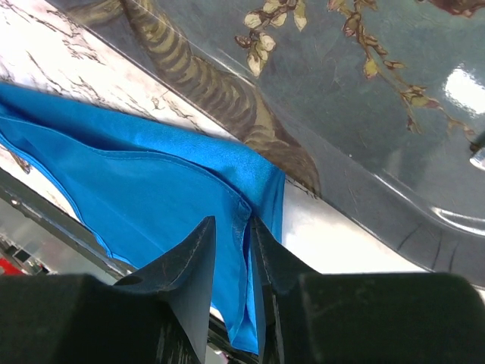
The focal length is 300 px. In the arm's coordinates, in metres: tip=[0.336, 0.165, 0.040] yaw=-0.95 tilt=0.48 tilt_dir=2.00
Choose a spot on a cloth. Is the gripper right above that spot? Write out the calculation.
Cloth: pixel (140, 180)
Spot straight below the gripper: (246, 201)
Error right in the picture: about -0.083 m
Error up in the picture: about -0.023 m, after correcting for the viewing angle (in raw pixels, the point is above the landing spot)
Picture right, in the arm's axes = (cos(yaw), sin(yaw)) = (cos(-0.95), sin(-0.95)) = (0.582, -0.813)
Picture up, in the arm's axes = (-sin(yaw), cos(yaw)) = (0.813, 0.582)
Move = error right * picture right + error up * picture up = -0.083 * (0.582, -0.813) + (-0.023) * (0.813, 0.582) = (-0.067, 0.054) m
Target = tip + move = (0.336, 0.165) + (-0.067, 0.054) = (0.269, 0.219) m
Length of the move = sqrt((-0.067)^2 + 0.054^2) = 0.086 m
Lined up (within 0.02 m)? 0.086 >= 0.02, so no
